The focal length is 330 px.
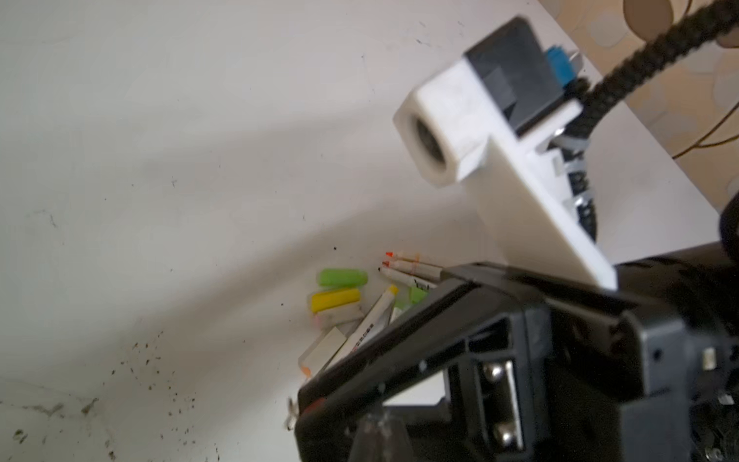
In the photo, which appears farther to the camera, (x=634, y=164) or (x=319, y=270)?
(x=634, y=164)

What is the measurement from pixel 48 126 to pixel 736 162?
0.866m

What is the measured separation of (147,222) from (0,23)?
0.220m

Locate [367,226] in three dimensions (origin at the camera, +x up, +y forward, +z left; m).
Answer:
(0.003, 0.313, 0.001)

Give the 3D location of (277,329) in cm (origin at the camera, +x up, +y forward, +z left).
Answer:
(-7.2, 25.3, 7.0)

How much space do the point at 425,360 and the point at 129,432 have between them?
0.697 ft

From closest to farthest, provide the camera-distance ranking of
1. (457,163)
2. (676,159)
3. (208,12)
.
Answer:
(457,163)
(208,12)
(676,159)

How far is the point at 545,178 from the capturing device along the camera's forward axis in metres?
0.114

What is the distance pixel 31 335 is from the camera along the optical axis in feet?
0.705

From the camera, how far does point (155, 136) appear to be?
29.8 centimetres

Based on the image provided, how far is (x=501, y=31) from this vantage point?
0.338ft

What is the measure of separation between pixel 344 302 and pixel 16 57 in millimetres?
337

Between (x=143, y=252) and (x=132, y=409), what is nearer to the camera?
(x=132, y=409)

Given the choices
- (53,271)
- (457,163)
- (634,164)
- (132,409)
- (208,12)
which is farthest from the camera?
(634,164)

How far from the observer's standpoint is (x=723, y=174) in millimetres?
517

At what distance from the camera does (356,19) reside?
0.443 meters

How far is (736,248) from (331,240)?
0.815 ft

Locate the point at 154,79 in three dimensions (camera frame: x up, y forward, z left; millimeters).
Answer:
(131, 323, 199)

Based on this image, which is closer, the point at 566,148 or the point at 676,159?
the point at 566,148

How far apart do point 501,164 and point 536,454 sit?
8.8cm

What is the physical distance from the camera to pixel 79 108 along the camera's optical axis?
0.955 feet

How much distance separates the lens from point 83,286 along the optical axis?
0.234 metres

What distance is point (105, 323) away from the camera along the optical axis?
0.227 meters
